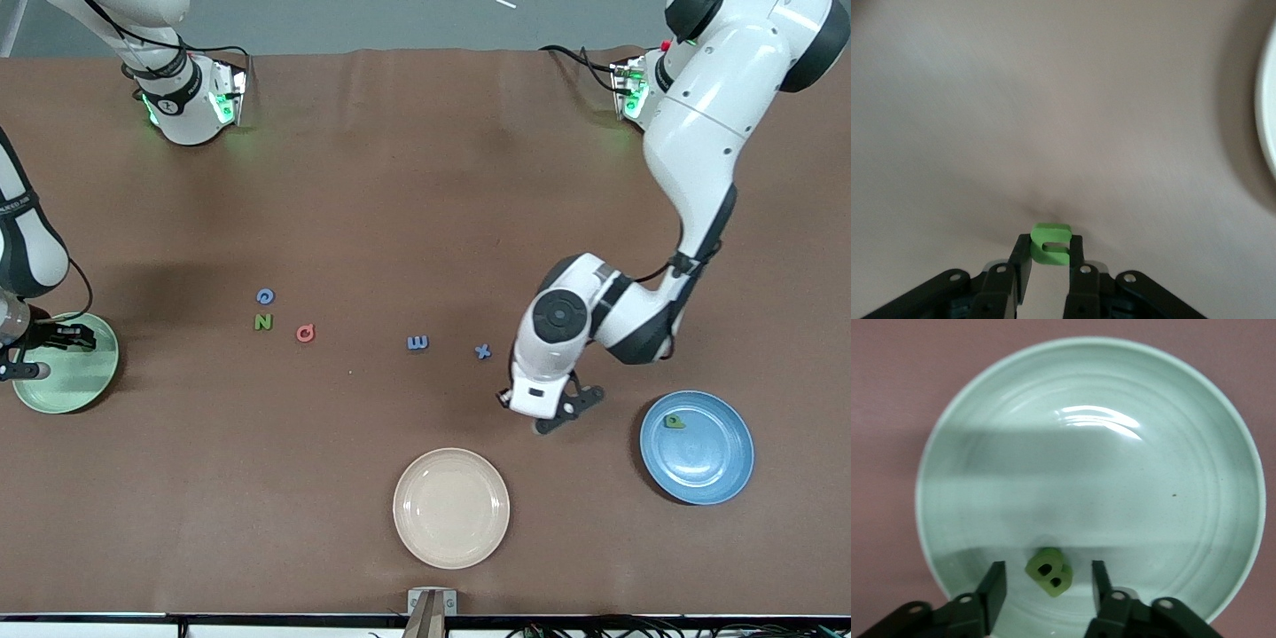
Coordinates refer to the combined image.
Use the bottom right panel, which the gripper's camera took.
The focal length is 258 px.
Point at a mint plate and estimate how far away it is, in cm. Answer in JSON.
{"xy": [1117, 472], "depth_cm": 16.2}
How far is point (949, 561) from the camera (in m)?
0.164
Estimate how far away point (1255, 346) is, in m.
0.145
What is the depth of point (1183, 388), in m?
0.136
